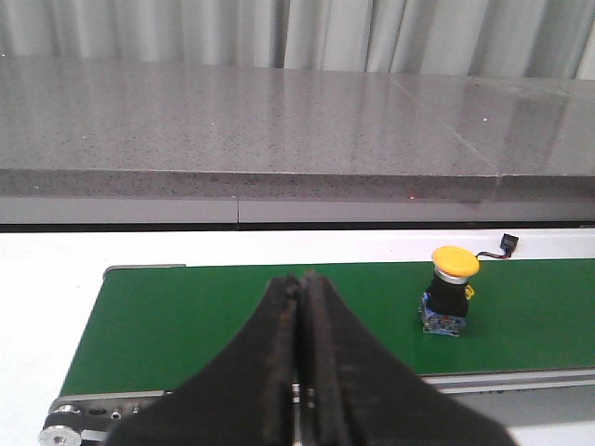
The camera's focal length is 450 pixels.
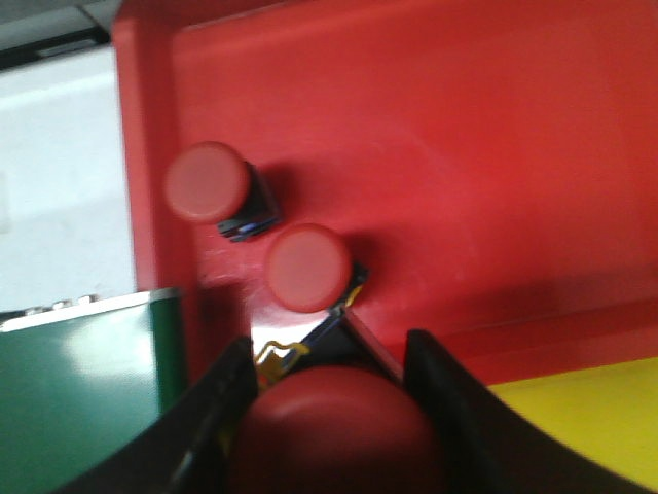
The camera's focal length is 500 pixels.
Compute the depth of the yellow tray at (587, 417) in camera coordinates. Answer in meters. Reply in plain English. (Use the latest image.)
The yellow tray at (587, 417) sits 0.262 m from the camera.
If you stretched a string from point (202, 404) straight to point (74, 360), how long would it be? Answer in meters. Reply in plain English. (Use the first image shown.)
Going straight from point (202, 404) to point (74, 360) covers 0.348 m.
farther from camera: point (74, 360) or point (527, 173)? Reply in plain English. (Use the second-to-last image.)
Checking point (74, 360) against point (527, 173), the farther from the camera turns out to be point (527, 173).
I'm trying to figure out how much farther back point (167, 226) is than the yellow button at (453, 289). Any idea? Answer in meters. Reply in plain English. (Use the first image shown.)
Seen from the camera, point (167, 226) lies further off than the yellow button at (453, 289) by about 0.267 m.
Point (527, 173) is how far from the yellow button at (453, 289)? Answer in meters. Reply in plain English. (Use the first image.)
The yellow button at (453, 289) and point (527, 173) sit about 0.361 m from each other.
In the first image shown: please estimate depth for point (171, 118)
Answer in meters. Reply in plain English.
Point (171, 118) is at a depth of 0.778 m.
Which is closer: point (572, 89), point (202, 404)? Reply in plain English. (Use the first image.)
From the camera's viewpoint, the closer of point (572, 89) and point (202, 404) is point (202, 404).
